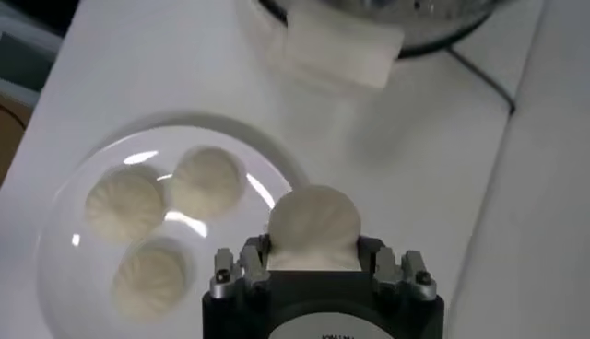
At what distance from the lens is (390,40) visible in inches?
8.57

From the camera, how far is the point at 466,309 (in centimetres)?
39.9

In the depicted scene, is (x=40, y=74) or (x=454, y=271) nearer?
(x=454, y=271)

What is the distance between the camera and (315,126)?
15.98 inches

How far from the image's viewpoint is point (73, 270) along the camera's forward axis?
351 mm

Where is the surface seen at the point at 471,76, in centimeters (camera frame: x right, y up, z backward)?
(24.6, 13.7, -43.2)

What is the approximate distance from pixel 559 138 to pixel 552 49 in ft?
0.490

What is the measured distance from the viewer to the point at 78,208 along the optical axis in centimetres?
34.9

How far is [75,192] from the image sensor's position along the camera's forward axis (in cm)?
34.5

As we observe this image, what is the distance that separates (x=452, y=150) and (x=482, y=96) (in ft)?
0.301

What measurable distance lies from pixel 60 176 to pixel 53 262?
0.100m

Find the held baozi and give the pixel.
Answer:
(313, 227)

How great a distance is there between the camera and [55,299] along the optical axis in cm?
34.3

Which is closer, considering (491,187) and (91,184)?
(91,184)

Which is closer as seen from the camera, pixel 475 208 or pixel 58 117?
pixel 58 117

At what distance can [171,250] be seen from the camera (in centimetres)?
37.5

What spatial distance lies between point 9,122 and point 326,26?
4.345ft

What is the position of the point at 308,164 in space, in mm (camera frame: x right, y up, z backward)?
(13, 11, -403)
